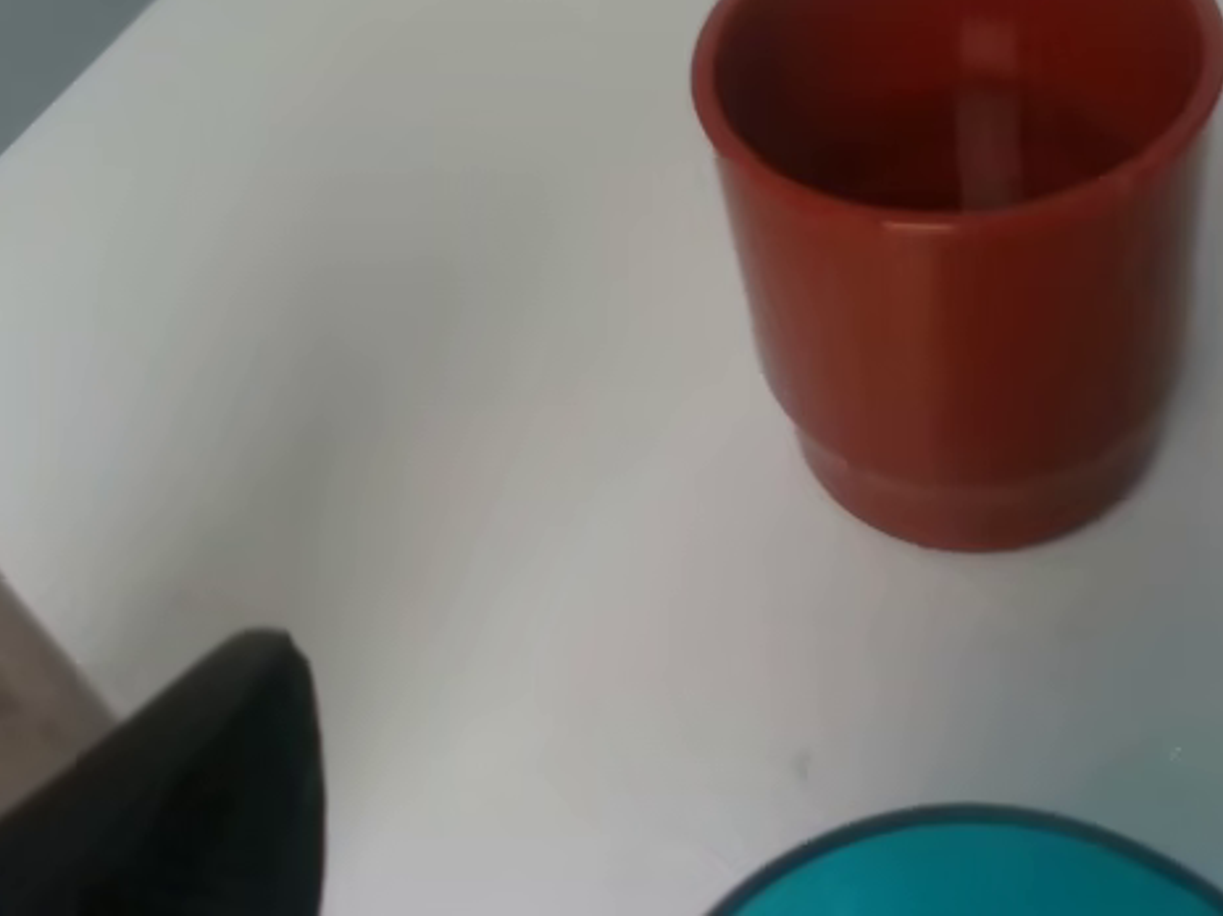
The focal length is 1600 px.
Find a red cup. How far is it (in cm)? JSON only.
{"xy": [956, 93], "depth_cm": 30.2}
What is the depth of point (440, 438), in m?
0.320
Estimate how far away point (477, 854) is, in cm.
25.9
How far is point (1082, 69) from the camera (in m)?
0.286
